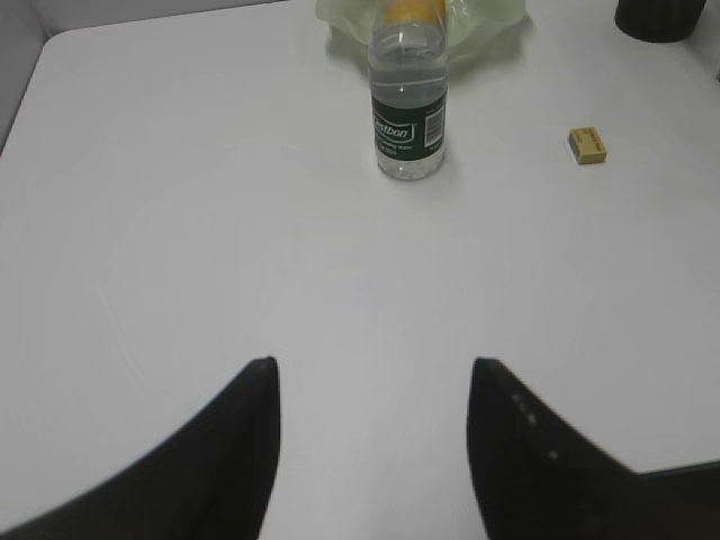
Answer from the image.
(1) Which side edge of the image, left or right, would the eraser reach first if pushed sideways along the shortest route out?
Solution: right
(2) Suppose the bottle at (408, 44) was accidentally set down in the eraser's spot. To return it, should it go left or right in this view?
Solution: left
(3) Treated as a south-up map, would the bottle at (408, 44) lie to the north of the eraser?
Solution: no
